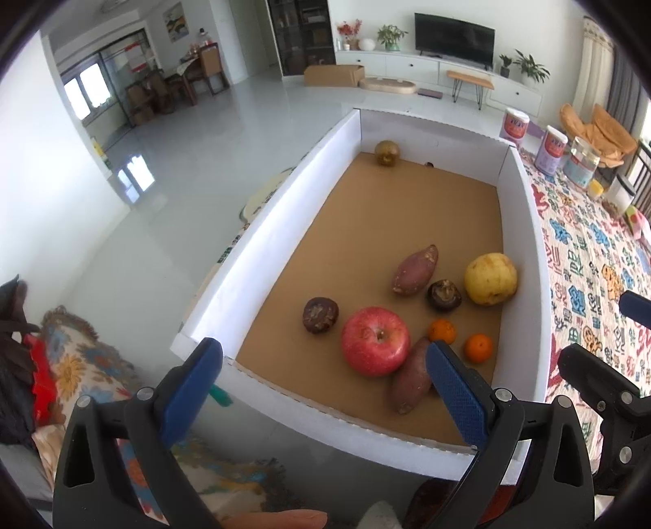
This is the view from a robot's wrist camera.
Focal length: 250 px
<question>Camera-to-point <160, 121> range in millimetres? A rough figure will do.</question>
<answer>2797</answer>
<question>What's the extra depth of the brownish fruit @ <387, 152> beyond the red apple @ <376, 341> in millimetres? A rough figure will do.</question>
<answer>191</answer>
<question>From the camera, how far is the yellow pear @ <490, 278> in millimetres? A rough figure will do.</question>
<answer>221</answer>
<question>I'd like the distance from the camera to the tiled floor @ <195, 134>. I need it in millimetres. A rough figure will do.</question>
<answer>2040</answer>
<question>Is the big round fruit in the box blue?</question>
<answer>No, the big round fruit in the box is red.</answer>
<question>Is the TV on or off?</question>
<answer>The TV looks off, with a dark screen.</answer>
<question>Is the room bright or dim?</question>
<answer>The room is bright, with daylight coming through the windows.</answer>
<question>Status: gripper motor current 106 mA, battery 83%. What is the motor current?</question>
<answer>The gripper motor current is 106 mA.</answer>
